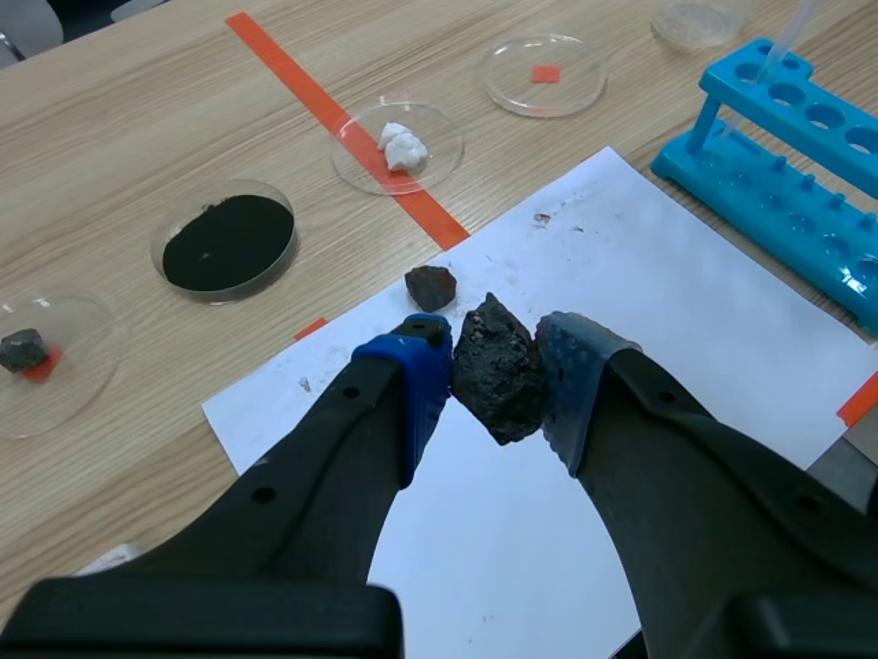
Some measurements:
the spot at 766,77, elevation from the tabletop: 7.5 centimetres
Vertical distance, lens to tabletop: 26.0 centimetres
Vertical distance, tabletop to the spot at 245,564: 19.0 centimetres
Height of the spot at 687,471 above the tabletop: 17.0 centimetres
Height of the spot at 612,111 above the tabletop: 0.0 centimetres
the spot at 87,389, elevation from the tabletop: 0.0 centimetres
